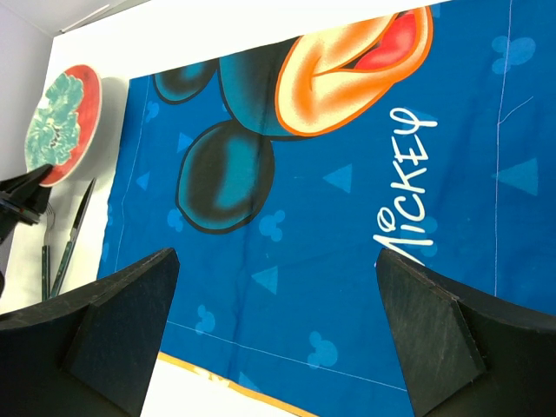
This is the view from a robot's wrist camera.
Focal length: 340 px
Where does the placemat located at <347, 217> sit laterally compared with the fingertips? Right: 7.2 centimetres
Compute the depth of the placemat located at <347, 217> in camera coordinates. Around 34.6 centimetres
